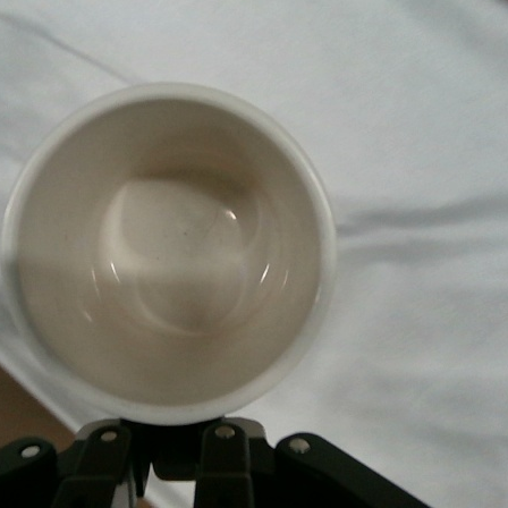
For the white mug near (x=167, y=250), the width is 0.110 meters.
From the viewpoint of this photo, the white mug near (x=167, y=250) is 0.175 meters away.
